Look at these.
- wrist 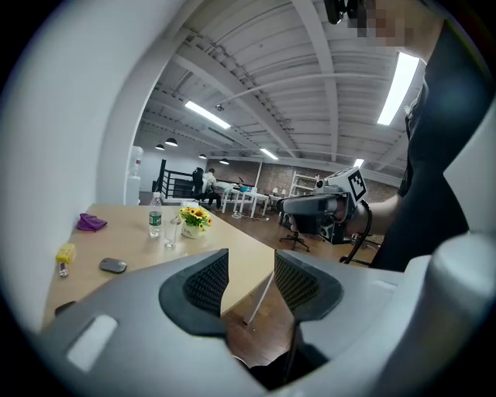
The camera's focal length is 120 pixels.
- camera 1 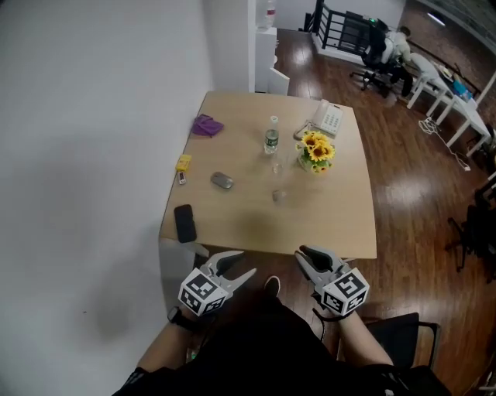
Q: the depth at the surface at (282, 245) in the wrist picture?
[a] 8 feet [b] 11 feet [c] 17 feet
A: a
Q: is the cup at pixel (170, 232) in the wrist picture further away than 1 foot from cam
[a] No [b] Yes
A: b
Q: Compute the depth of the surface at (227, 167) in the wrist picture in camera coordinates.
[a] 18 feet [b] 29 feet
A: a
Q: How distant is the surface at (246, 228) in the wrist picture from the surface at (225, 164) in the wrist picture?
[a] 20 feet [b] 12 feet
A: b
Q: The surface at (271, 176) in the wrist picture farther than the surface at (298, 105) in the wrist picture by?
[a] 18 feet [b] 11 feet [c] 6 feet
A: b
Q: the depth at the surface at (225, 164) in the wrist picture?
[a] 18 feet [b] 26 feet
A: a
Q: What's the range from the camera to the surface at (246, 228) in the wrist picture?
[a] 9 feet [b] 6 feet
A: a
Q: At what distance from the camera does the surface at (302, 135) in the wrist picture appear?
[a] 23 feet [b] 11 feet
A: b
